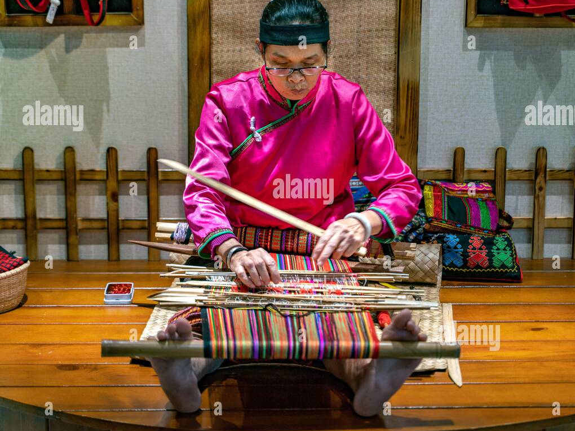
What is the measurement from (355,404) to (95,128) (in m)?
2.72

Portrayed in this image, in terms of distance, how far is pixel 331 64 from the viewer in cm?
457

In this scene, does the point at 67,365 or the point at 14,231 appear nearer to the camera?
the point at 67,365

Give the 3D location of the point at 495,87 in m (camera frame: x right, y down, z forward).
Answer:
(1.25, -0.77, 4.63)

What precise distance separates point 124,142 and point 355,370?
8.22 ft

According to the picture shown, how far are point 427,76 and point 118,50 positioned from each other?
6.02 feet

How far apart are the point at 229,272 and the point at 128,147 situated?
6.72ft

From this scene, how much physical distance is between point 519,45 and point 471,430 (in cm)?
281

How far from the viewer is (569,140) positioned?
4696mm

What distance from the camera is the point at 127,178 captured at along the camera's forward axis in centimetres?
469

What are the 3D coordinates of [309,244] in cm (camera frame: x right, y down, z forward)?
(9, 12, 329)

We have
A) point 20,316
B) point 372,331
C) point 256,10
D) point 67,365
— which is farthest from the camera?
point 256,10

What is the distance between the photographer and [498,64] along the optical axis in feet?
15.1

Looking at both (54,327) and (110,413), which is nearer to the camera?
(110,413)

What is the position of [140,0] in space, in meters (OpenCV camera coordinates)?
(-0.85, -1.25, 4.50)

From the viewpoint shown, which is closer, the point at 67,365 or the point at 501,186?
the point at 67,365

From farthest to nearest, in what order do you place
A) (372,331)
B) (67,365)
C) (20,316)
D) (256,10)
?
1. (256,10)
2. (20,316)
3. (67,365)
4. (372,331)

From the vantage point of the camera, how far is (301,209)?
3324 millimetres

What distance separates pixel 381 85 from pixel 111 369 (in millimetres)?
2423

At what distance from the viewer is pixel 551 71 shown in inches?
182

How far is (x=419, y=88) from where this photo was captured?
4.61 meters

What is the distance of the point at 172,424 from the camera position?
8.41 ft

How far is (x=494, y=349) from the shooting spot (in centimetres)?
328
